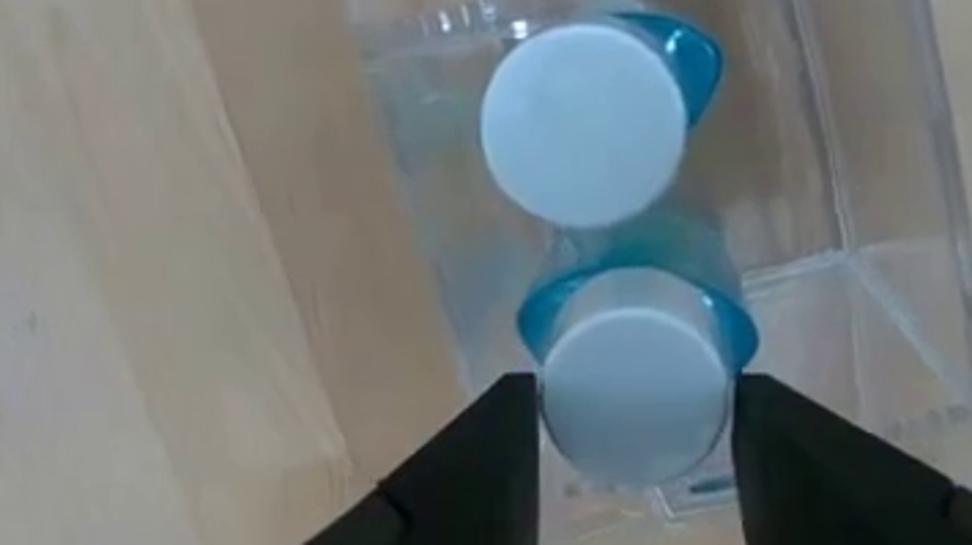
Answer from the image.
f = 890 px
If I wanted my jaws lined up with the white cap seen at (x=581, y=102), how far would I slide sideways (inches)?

0.3 inches left

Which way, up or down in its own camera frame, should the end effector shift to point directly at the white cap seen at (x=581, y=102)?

up

